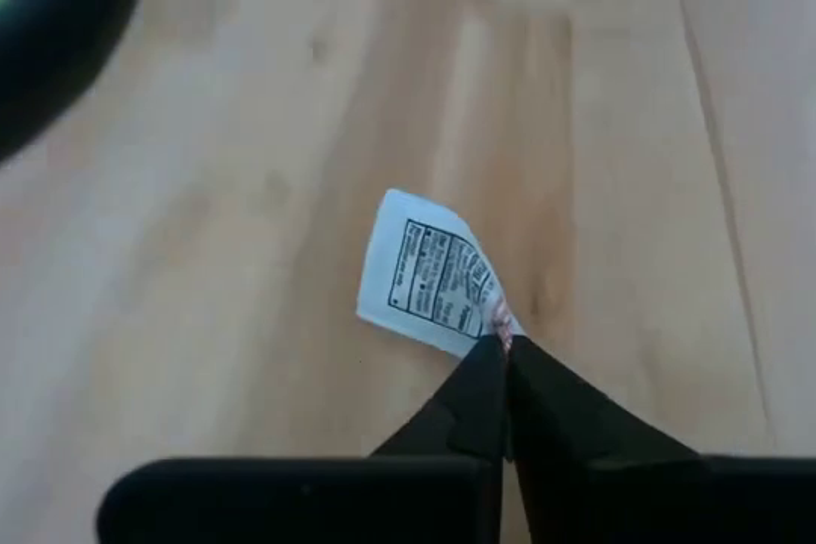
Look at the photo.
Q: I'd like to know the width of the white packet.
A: 3.6 centimetres.
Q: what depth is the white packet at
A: 12.1 centimetres.
